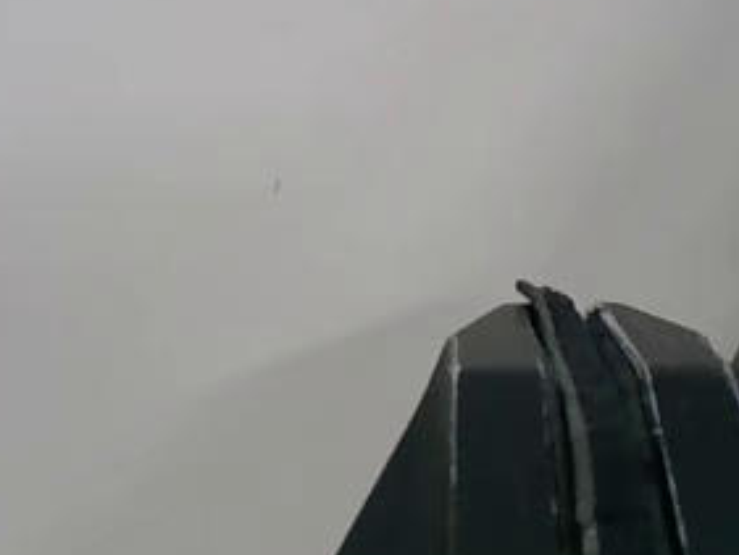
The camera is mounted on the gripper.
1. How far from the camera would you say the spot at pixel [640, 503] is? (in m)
0.060 meters from the camera.
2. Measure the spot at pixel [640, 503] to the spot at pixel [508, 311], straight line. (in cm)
About 3.1 centimeters, straight-line.
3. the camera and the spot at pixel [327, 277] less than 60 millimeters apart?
no
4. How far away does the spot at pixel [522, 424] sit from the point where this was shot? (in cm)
Somewhere near 6.5 centimeters.
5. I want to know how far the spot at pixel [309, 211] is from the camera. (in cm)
Close to 12.0 centimeters.
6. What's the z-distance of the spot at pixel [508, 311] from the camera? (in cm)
8.9 centimeters.
